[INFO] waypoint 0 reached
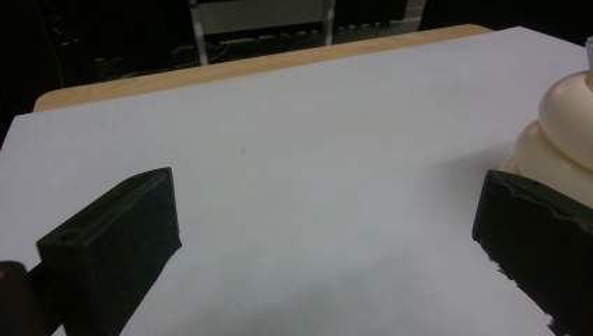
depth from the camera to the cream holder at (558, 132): Approx. 0.179 m
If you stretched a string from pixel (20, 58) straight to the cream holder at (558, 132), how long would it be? Approx. 1.418 m
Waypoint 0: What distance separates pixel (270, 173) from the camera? Approx. 0.260 m
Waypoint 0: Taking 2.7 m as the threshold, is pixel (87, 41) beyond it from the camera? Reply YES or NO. NO
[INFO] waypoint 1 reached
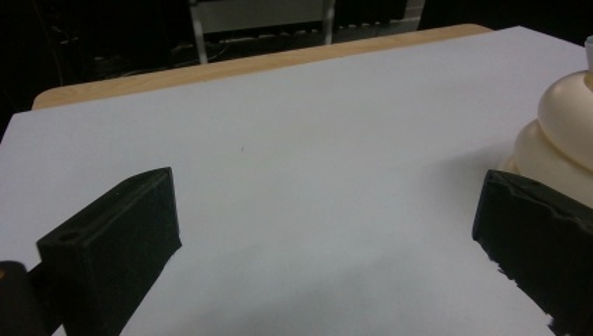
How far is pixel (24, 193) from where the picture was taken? Approx. 0.236 m
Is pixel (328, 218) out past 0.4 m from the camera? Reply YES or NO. NO
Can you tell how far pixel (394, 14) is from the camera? Approx. 2.415 m
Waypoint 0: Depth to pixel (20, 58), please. Approx. 1.018 m
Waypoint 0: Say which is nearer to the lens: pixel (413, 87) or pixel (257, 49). Pixel (413, 87)
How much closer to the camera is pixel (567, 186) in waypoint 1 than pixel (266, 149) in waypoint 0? 0.106 m
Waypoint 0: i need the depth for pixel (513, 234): Approx. 0.075 m
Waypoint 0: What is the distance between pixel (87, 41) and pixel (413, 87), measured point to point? Approx. 1.818 m
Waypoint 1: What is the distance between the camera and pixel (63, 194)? Approx. 0.235 m
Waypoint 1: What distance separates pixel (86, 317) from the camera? Approx. 0.060 m
